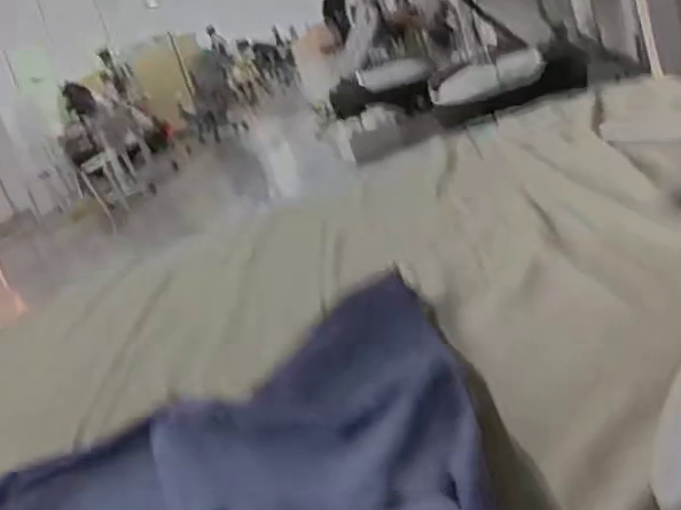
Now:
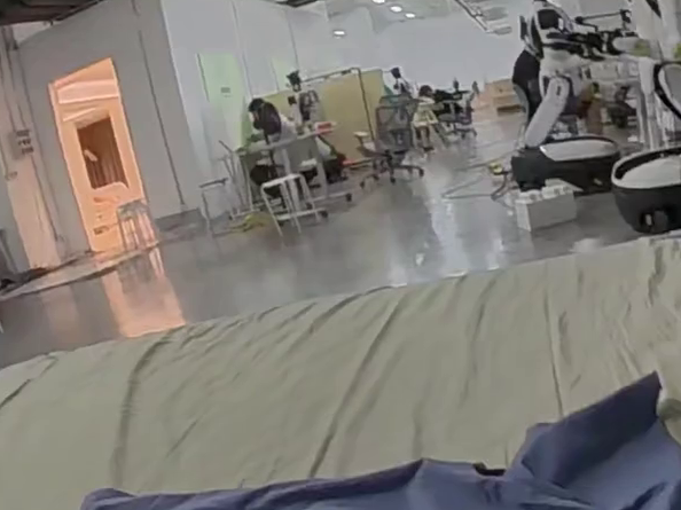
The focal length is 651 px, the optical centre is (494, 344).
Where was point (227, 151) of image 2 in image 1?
[47, 143]
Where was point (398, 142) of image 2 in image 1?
[219, 101]
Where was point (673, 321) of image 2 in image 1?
[461, 218]
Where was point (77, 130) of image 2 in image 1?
out of view
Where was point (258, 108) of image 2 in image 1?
[71, 92]
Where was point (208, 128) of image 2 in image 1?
[24, 124]
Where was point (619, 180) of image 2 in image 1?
[437, 96]
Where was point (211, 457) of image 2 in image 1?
out of view
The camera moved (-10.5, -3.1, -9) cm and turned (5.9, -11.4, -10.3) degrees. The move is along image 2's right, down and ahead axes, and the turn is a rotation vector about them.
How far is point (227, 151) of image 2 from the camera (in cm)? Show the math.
Same point in image 1: (47, 143)
Lens distortion: too large to triangulate
Depth ≈ 709.6 cm
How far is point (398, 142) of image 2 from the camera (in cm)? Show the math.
Same point in image 1: (219, 101)
Lens distortion: too large to triangulate
Depth ≈ 686.1 cm
